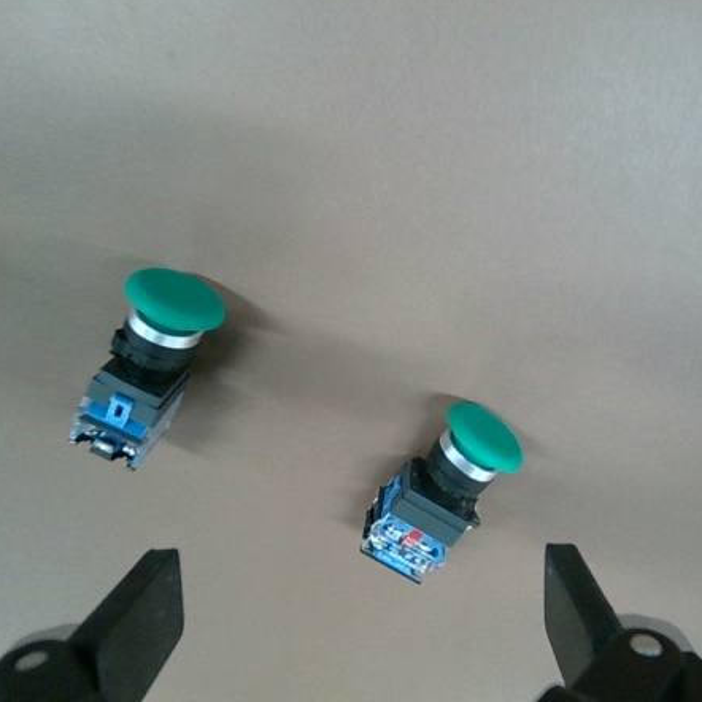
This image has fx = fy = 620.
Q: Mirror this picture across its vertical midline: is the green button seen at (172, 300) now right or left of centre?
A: Right.
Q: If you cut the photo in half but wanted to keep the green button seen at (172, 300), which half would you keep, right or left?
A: Left.
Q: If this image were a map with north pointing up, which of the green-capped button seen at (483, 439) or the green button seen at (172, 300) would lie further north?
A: The green button.
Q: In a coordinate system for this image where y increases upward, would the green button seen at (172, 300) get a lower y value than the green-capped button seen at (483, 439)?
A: No.
